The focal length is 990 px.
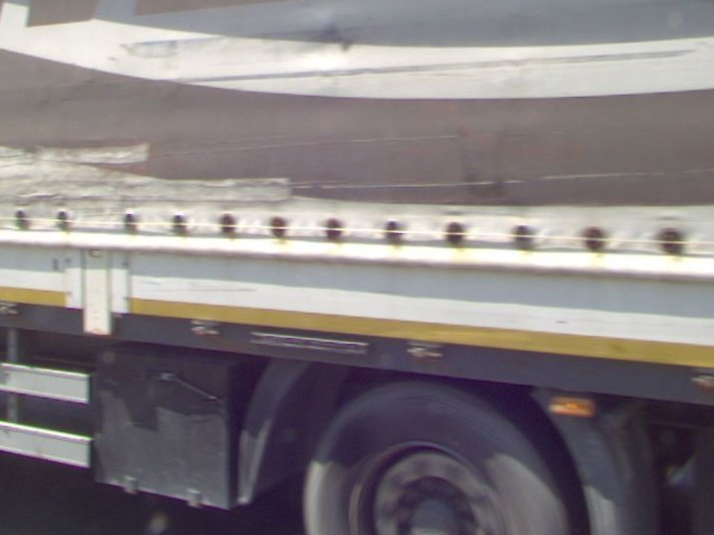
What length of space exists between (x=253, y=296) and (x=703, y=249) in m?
1.37

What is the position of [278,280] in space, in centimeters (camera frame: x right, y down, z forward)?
(-25, 4, 317)

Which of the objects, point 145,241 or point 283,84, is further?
point 145,241

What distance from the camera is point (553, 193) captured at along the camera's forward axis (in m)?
2.71

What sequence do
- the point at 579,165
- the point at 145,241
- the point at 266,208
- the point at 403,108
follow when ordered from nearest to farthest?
the point at 579,165
the point at 403,108
the point at 266,208
the point at 145,241

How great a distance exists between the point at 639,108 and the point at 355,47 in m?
0.86

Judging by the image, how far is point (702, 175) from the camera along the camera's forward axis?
2.54 meters

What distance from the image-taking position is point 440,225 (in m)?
2.88

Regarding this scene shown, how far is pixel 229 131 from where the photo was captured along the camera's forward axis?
3.16 metres

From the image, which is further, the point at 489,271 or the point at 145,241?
the point at 145,241

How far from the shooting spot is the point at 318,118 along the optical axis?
3024 mm

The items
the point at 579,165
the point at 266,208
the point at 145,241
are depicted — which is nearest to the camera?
the point at 579,165

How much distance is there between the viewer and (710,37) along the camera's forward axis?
8.18ft

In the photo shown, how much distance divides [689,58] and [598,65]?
0.74 ft

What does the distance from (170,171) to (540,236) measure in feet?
4.23

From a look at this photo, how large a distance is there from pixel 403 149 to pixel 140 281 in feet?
3.65

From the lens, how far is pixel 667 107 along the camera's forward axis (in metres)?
2.55

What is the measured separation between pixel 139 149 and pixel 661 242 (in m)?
1.72

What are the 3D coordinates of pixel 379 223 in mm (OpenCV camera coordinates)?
(64, -128, 2960)

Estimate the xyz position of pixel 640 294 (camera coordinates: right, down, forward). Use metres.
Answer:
(0.74, 0.06, 2.64)

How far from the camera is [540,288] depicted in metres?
2.76

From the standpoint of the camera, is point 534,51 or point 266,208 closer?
point 534,51

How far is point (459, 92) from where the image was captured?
2.82 m
